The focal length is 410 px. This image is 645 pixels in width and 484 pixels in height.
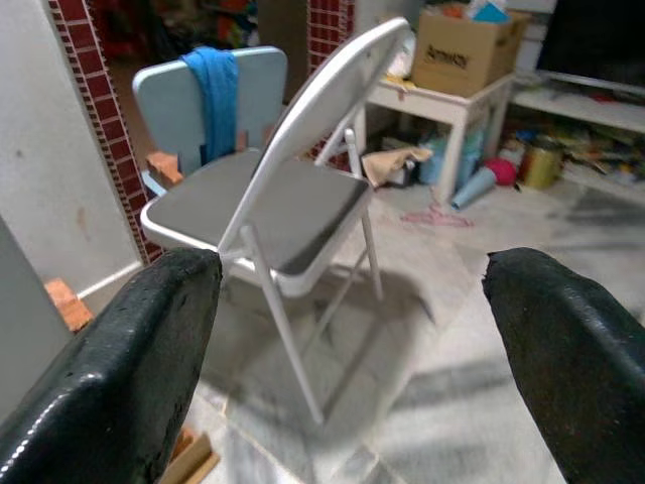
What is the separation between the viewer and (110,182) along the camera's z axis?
972mm

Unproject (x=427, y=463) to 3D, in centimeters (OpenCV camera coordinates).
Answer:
(20.8, 45.1, 80.6)

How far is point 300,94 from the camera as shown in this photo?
466 millimetres

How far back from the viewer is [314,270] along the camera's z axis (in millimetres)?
699

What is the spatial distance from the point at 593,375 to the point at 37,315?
63.5 centimetres

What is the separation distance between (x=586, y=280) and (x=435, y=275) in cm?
118.3

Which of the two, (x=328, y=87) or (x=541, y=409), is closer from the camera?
(x=541, y=409)

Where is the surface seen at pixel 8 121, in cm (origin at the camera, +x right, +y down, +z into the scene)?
(-61.1, -22.3, 78.8)

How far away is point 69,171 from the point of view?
901 millimetres

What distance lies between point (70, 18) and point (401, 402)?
1.043 meters

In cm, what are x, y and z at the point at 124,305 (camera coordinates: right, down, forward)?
(-3.4, 1.2, 6.8)

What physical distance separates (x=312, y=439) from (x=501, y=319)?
33.48 inches

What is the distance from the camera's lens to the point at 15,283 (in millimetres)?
499

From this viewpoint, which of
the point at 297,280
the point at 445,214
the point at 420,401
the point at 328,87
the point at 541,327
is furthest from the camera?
the point at 445,214

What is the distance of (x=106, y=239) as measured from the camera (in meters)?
1.026

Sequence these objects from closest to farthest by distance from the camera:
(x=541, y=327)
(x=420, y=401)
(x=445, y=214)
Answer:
(x=541, y=327) < (x=420, y=401) < (x=445, y=214)

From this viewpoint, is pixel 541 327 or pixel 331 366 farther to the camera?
pixel 331 366

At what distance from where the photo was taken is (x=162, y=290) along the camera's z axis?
0.229 feet

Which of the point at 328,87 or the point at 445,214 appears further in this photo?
the point at 445,214

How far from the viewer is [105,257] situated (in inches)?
41.14

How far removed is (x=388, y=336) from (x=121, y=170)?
0.771m

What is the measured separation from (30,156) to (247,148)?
1.484ft

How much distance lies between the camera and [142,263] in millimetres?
1121
